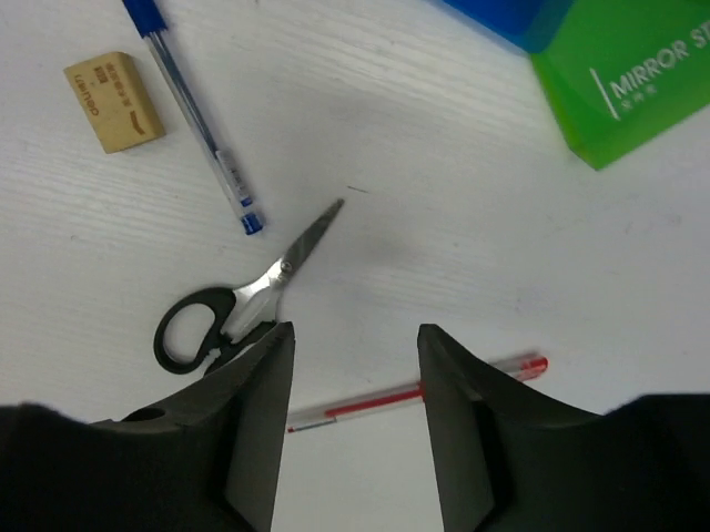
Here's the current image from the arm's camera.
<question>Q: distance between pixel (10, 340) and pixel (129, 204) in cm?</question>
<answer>roughly 9.3 cm</answer>
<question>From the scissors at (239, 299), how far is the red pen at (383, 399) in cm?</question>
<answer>roughly 9.1 cm</answer>
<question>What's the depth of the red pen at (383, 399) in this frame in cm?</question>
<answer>roughly 22.8 cm</answer>
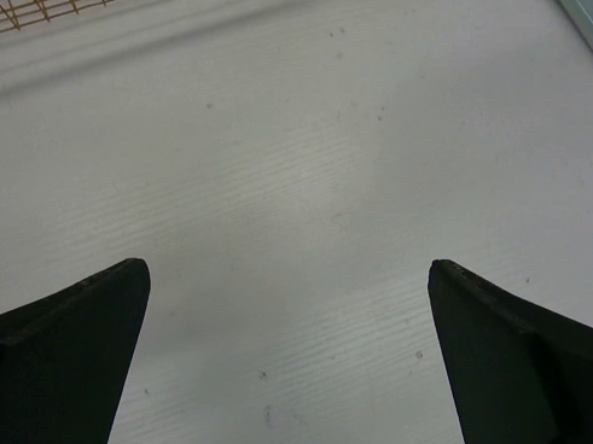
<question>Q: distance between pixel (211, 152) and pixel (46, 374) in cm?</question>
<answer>roughly 18.6 cm</answer>
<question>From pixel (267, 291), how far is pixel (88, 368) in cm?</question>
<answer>roughly 15.8 cm</answer>
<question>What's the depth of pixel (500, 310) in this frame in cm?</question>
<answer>roughly 9.8 cm</answer>
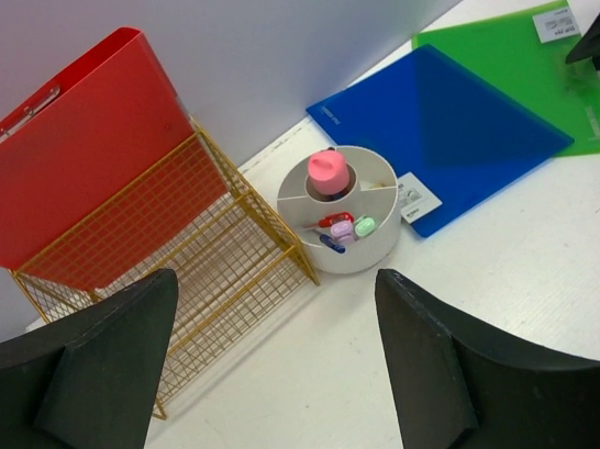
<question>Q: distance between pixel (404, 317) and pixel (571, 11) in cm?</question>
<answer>roughly 81.1 cm</answer>
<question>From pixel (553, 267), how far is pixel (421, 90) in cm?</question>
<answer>roughly 34.4 cm</answer>
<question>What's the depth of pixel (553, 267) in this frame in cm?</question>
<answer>roughly 49.3 cm</answer>
